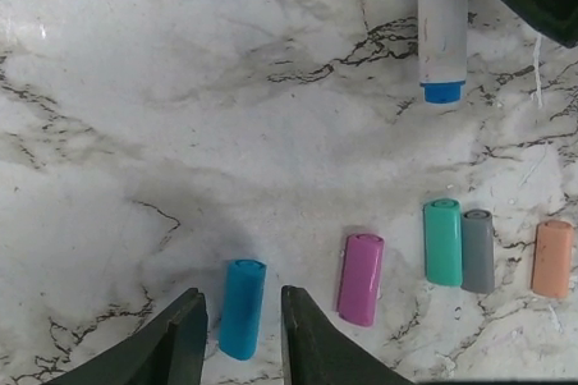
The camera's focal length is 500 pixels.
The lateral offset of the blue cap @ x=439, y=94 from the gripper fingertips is 2.3 inches right.
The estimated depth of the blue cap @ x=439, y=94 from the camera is 5.8 inches.
